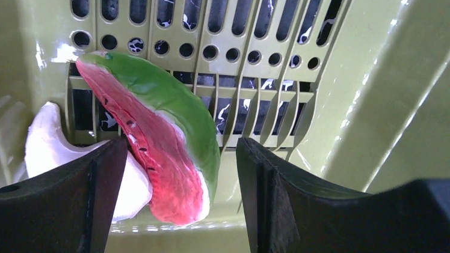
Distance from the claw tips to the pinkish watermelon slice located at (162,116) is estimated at 22 millimeters.
